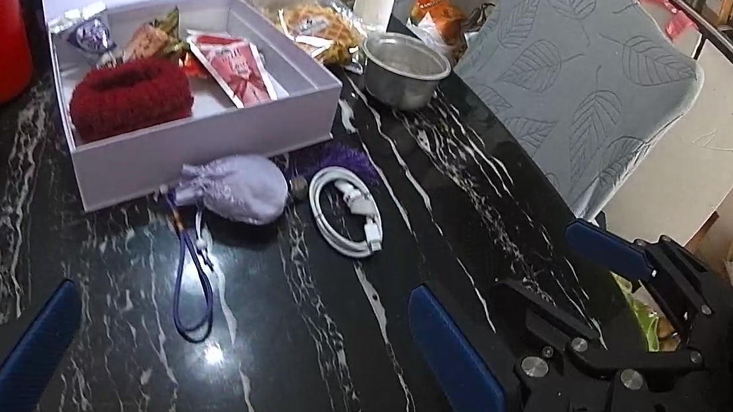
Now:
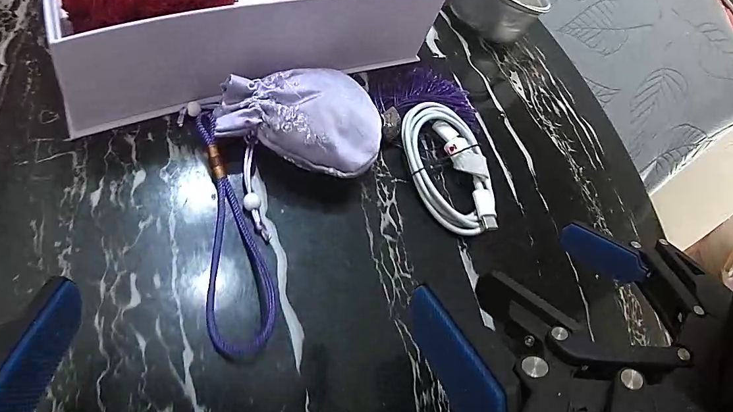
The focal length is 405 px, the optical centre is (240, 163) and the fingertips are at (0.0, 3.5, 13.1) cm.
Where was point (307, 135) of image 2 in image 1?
[231, 199]
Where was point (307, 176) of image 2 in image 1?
[237, 225]
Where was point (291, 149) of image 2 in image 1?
[223, 210]
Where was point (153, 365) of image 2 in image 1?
[140, 343]
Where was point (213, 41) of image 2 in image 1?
[175, 143]
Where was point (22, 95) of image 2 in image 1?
[48, 184]
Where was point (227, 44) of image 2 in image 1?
[185, 145]
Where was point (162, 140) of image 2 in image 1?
[144, 210]
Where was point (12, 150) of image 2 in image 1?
[45, 220]
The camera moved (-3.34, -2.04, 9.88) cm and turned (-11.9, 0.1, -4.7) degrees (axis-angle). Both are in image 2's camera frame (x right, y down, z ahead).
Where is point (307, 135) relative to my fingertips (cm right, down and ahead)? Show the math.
Same point in image 1: (231, 199)
Lens distortion: small
Without the rotation = (231, 199) rotated by (11.9, -0.1, 4.7) degrees = (231, 114)
Shift in x = 231 − 307 = -76 px
Pixels from centre = 231 − 240 = -9 px
Depth = (focal length × move right − pixels from centre × move ahead) ÷ shift = (405 × (-3.34) − (-9) × 9.88) ÷ (-76) = (-1352.7 − (-88.92)) ÷ (-76) = -1263.78 ÷ (-76) = 16.6 cm
Right of the camera = (x − centre x) × depth ÷ focal length = (307 − 240) × 16.6 ÷ 405 = 2.7 cm
Down from the camera = (y − centre y) × depth ÷ focal length = (135 − 163) × 16.6 ÷ 405 = -1.1 cm
Offset = (right, down, depth) − fingertips = (2.7, -1.1, 16.6) − (0.0, 3.5, 13.1) = (2.7, -4.6, 3.5) cm
Between the fingers? no
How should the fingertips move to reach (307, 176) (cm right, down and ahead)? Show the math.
Same point in image 1: (237, 225)
Lens distortion: small
Without the rotation = (237, 225) rotated by (11.9, -0.1, 4.7) degrees = (235, 140)
Shift in x = 235 − 307 = -72 px
Pixels from centre = 235 − 240 = -5 px
Depth = (focal length × move right − pixels from centre × move ahead) ÷ shift = (405 × (-3.34) − (-5) × 9.88) ÷ (-72) = (-1352.7 − (-49.4)) ÷ (-72) = -1303.3 ÷ (-72) = 18.1 cm
Right of the camera = (x − centre x) × depth ÷ focal length = (307 − 240) × 18.1 ÷ 405 = 3.0 cm
Down from the camera = (y − centre y) × depth ÷ focal length = (176 − 163) × 18.1 ÷ 405 = 0.6 cm
Offset = (right, down, depth) − fingertips = (3.0, 0.6, 18.1) − (0.0, 3.5, 13.1) = (3.0, -2.9, 5.0) cm
Between the fingers? no
